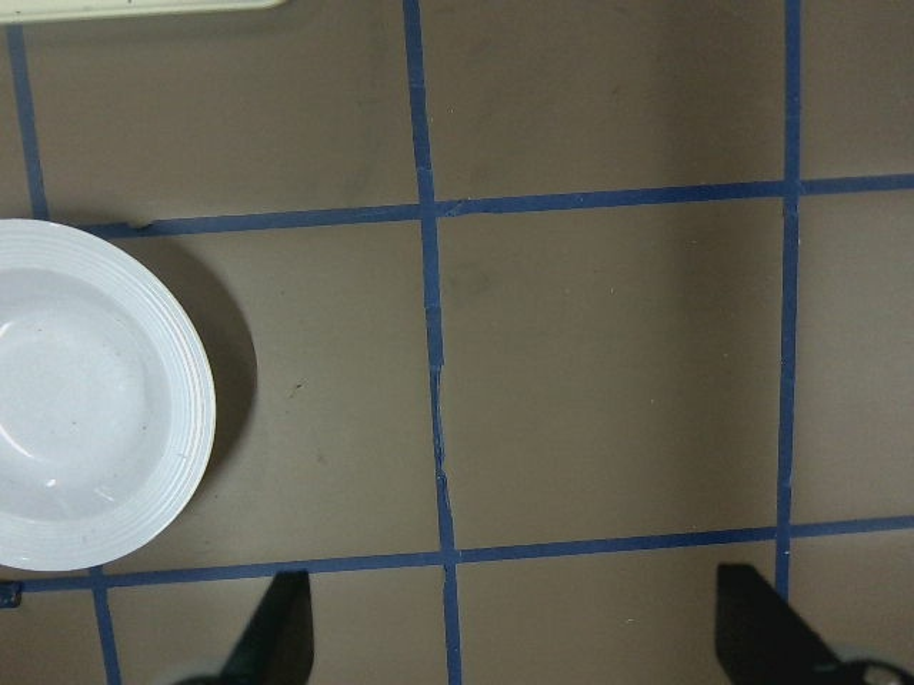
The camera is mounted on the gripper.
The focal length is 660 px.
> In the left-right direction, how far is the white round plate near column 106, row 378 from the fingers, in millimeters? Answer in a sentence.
The TCP must translate sideways to align with the white round plate near column 106, row 378, by 244 mm to the left.
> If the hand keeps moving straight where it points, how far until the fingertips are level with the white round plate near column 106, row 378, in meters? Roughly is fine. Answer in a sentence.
Counting only the direction the gripper points, the white round plate near column 106, row 378 is ahead of the jaw tips by 0.28 m.
